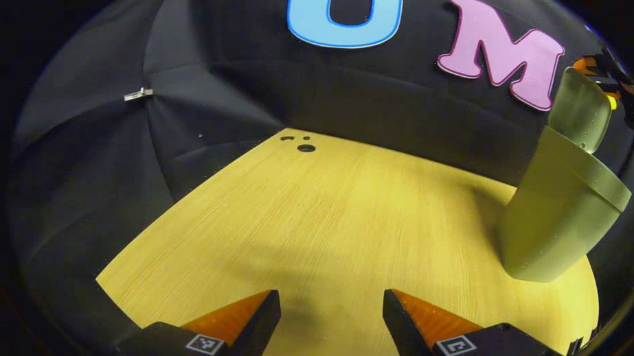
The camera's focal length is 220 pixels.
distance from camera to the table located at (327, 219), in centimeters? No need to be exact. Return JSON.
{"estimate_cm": 39}
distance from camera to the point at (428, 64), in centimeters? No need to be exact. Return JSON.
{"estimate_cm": 43}
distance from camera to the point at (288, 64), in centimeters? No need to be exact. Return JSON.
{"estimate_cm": 56}
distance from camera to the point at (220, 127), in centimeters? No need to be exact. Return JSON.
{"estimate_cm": 72}
